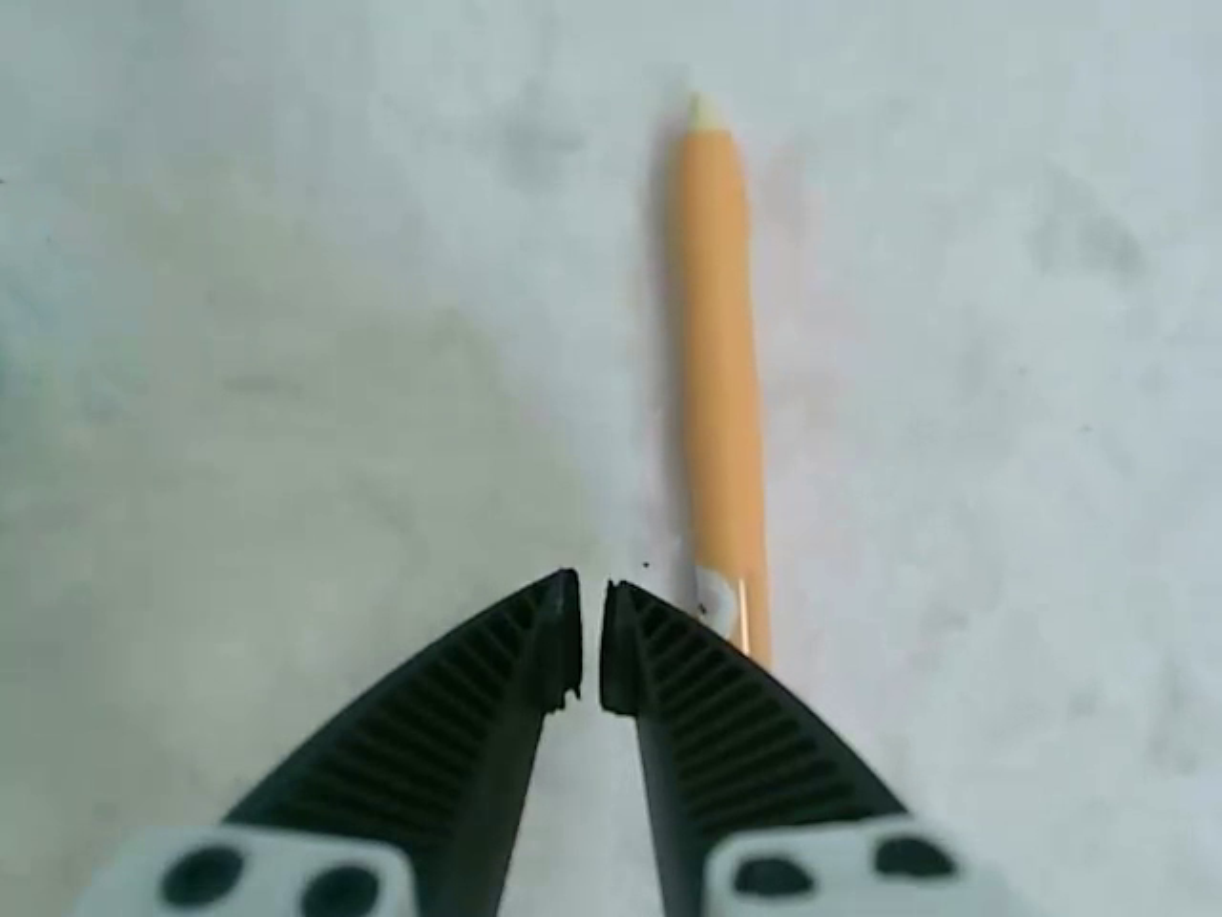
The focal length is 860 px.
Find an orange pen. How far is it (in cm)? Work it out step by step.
Pixel: (716, 363)
Endpoints: (684, 382), (756, 378)
Size in pixels = √((756 − 684)² + (382 − 378)²) = 72 px
True size ≈ 1.2 cm
Distance from the camera = focal length × true size ÷ size in pixels = 860 × 1.2 ÷ 72 = 14.3 cm
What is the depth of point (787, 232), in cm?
14.1
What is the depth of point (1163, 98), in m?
0.139
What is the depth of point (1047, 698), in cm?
15.2
